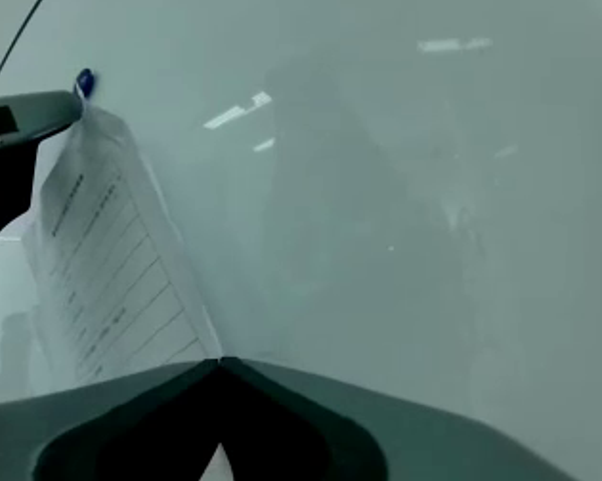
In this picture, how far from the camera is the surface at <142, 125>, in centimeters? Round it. roughly 15 cm
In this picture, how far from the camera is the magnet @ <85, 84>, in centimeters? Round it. roughly 17 cm
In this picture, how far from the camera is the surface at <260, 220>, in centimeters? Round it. roughly 12 cm
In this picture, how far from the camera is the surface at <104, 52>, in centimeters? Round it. roughly 17 cm
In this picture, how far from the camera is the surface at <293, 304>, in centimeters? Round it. roughly 12 cm
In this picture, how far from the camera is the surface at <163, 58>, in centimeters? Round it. roughly 15 cm
